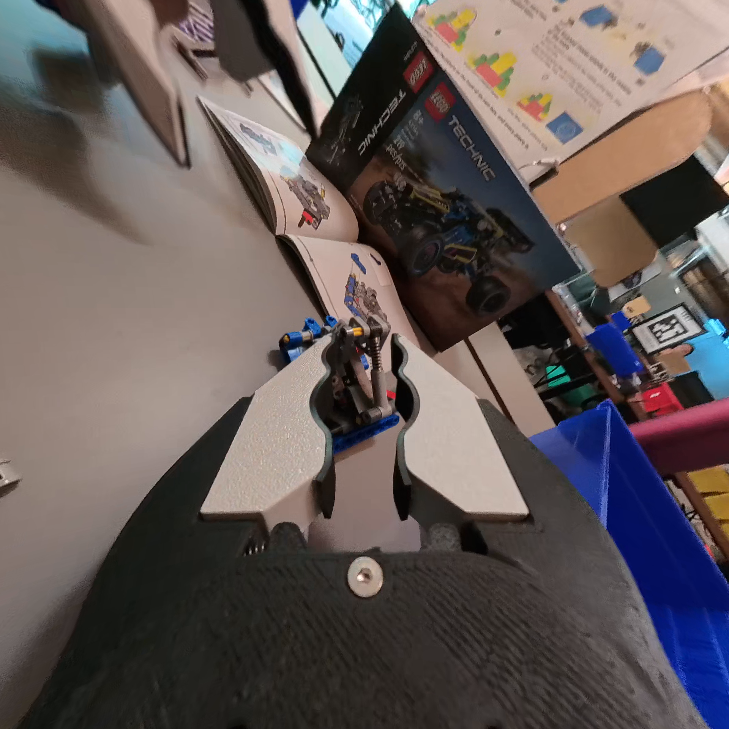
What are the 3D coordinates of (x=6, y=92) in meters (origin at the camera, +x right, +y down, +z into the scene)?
(-0.172, -0.131, 0.147)

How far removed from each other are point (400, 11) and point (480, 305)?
241 mm

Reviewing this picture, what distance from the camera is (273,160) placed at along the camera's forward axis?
0.841 feet

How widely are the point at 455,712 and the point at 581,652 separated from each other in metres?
0.02

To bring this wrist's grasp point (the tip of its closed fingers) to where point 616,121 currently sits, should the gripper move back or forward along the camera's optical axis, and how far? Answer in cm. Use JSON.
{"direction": "forward", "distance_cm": 15.8}

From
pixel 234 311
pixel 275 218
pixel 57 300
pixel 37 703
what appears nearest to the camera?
pixel 37 703

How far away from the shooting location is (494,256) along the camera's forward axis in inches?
10.50

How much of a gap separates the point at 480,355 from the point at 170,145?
0.38 metres

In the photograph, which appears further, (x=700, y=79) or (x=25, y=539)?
(x=700, y=79)

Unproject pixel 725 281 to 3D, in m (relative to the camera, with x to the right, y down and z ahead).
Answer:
(5.408, -1.236, 4.578)

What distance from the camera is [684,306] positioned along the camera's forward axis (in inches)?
75.94

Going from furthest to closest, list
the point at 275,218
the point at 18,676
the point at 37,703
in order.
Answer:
the point at 275,218
the point at 18,676
the point at 37,703

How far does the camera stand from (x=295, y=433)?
0.266 feet

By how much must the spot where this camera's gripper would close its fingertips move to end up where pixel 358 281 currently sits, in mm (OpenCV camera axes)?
(-5, -57, 111)

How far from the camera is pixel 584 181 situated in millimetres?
314

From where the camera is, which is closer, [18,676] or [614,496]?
[18,676]

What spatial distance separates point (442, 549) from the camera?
5.6 centimetres

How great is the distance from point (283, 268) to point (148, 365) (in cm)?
12.1

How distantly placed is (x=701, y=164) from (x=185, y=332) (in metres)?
1.66

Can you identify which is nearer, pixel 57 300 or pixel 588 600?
pixel 588 600

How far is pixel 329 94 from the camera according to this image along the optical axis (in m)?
0.48

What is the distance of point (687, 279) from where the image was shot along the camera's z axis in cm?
477.6

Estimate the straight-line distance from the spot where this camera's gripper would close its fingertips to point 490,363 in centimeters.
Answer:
32.5

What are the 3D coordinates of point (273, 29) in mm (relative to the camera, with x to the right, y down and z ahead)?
(-48, -174, 159)

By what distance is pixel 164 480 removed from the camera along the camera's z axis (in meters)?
0.07

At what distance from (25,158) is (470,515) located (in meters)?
0.23

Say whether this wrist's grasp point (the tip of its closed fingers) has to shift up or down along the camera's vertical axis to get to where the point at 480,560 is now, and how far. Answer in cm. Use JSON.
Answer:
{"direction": "down", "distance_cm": 4.8}
